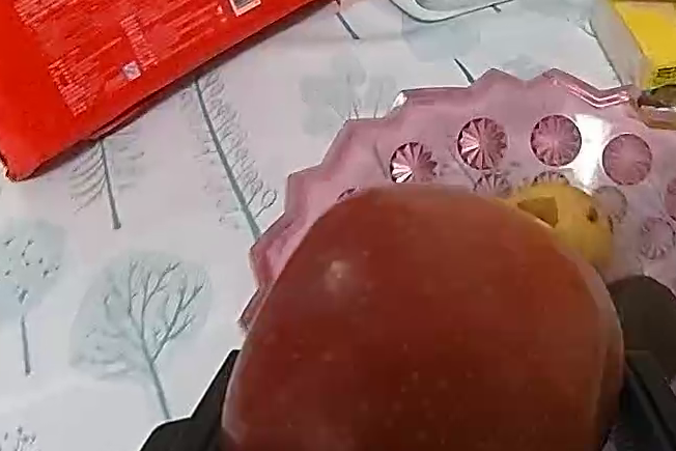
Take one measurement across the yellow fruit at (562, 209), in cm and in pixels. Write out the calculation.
Actual size ~ 5.4 cm
Opposite edges: (530, 184), (612, 248)
Size in the image = sqrt((612 - 530)**2 + (248 - 184)**2) = 104 px
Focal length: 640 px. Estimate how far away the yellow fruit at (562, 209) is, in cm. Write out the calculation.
Depth = focal length * actual size / size in the image = 640 * 5.4 / 104 = 33.2 cm
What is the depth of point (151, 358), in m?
0.331
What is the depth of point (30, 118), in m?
0.379
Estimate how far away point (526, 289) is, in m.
0.086
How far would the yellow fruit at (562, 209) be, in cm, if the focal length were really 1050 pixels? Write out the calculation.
Depth = focal length * actual size / size in the image = 1050 * 5.4 / 104 = 54.5 cm
